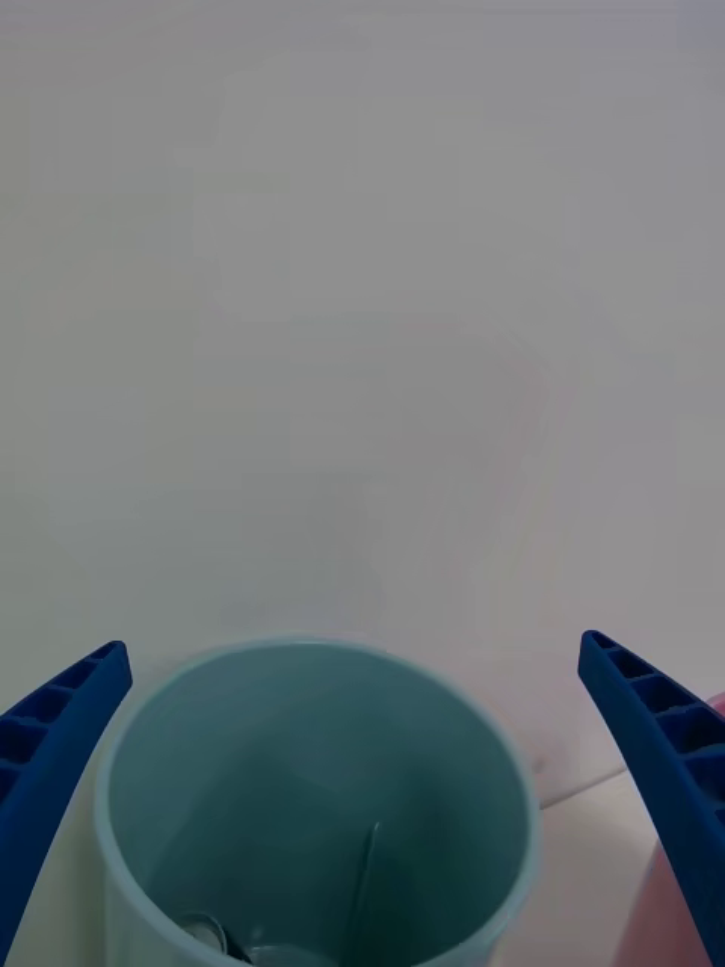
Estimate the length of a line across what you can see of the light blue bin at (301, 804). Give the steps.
Physical size ≈ 16.0 cm
Edge pixels: (95, 803), (535, 803)
Size in pixels = 535 - 95 = 440 px
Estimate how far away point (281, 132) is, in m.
0.222
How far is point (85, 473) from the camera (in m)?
0.231
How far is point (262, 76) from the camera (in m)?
0.214
